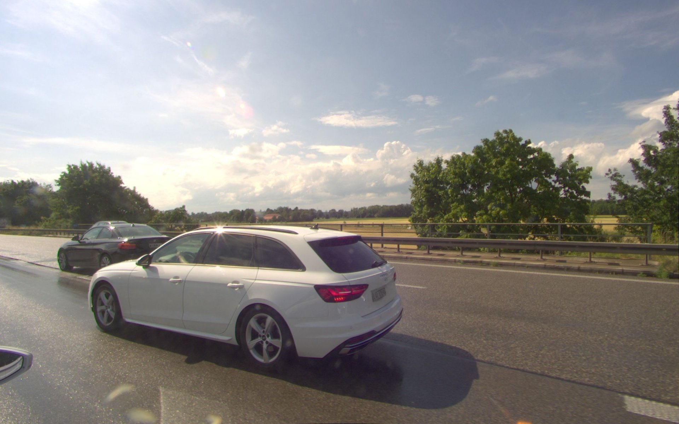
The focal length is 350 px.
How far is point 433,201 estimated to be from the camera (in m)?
21.1

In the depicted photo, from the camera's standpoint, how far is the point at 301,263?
350cm

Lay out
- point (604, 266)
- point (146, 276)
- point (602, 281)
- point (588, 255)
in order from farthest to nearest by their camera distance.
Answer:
point (588, 255) > point (604, 266) > point (602, 281) > point (146, 276)

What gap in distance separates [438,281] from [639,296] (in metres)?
3.84

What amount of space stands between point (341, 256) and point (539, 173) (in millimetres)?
19875

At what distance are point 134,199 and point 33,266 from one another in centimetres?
4008

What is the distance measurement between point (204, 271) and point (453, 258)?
34.4ft

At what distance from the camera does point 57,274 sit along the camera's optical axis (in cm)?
1012

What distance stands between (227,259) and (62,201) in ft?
197

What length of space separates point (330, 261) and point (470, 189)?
1913 cm

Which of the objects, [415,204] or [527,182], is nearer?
[527,182]

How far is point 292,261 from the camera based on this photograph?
11.9 feet

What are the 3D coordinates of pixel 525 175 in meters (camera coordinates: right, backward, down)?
(10.06, -18.85, -2.27)

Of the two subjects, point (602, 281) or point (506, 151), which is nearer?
point (602, 281)

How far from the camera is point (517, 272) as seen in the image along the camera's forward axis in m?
9.97

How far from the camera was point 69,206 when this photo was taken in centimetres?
5117

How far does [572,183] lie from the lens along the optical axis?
1885 cm

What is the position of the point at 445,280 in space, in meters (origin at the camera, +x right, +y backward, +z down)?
(2.63, -8.65, 1.48)

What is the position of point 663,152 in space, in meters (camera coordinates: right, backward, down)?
(15.48, -16.61, -3.03)

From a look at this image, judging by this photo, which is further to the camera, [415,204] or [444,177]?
[415,204]

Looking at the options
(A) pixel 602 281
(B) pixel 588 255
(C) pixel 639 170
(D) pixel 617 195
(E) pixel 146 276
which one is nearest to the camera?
(E) pixel 146 276

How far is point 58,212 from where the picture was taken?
4978cm

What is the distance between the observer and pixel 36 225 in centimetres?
4640
